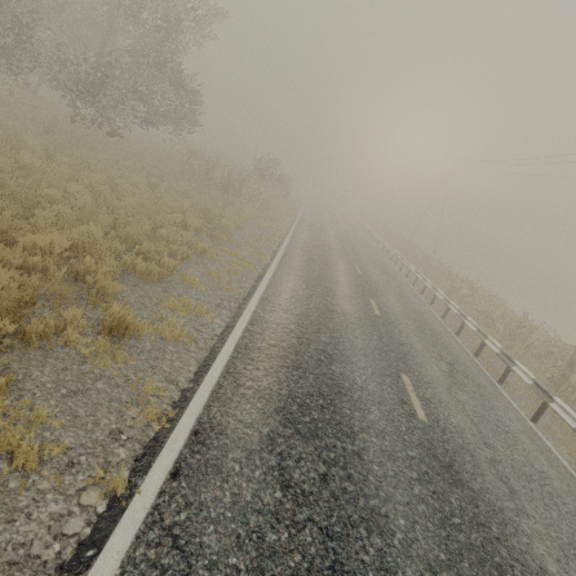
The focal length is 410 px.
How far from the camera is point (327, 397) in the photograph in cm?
701

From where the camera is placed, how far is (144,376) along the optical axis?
5545 millimetres

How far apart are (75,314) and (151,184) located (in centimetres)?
1154

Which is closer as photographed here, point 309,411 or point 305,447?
point 305,447

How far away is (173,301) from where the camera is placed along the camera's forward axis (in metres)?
7.87

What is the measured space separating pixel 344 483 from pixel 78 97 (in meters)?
19.2

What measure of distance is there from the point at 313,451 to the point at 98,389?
109 inches

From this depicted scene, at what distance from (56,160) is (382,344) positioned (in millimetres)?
12531

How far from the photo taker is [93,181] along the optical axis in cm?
1214

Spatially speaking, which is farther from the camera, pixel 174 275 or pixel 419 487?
pixel 174 275

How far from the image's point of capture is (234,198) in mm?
23685

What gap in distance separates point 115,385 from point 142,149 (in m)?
26.1

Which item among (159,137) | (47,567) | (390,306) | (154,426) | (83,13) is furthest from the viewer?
(159,137)

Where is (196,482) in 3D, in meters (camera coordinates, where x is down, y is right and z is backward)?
(1.89, -0.92, -4.21)

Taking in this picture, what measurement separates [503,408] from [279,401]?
7176mm

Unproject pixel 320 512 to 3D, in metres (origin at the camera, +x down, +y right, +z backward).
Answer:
(2.30, 0.31, -4.64)

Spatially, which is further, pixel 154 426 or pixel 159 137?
pixel 159 137

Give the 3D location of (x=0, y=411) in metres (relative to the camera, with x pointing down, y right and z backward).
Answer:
(1.20, -2.81, -3.89)

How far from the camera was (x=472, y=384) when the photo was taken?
11582 millimetres

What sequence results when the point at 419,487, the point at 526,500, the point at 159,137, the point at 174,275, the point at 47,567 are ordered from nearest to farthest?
1. the point at 47,567
2. the point at 419,487
3. the point at 526,500
4. the point at 174,275
5. the point at 159,137

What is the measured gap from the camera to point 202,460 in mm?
4506

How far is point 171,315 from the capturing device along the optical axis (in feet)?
23.0

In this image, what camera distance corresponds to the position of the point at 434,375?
419 inches
